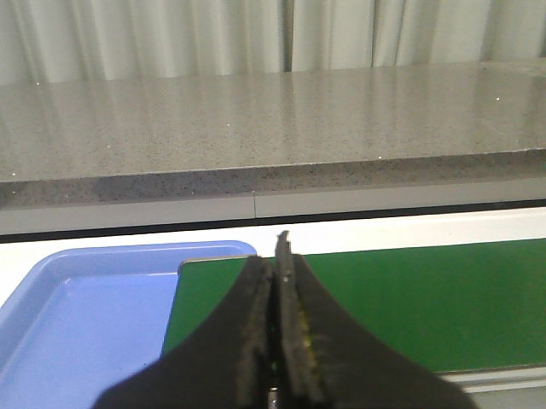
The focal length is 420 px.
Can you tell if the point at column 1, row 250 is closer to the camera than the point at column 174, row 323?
No

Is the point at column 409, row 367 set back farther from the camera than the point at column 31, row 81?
No

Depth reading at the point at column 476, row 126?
About 66.9 cm

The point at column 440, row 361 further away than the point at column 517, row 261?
No

